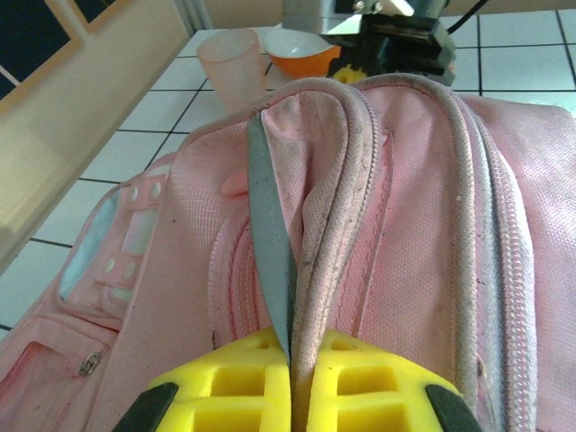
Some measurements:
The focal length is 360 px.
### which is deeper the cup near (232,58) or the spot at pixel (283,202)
cup near (232,58)

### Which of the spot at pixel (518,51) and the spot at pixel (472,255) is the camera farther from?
spot at pixel (518,51)

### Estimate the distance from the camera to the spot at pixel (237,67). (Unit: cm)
41.5

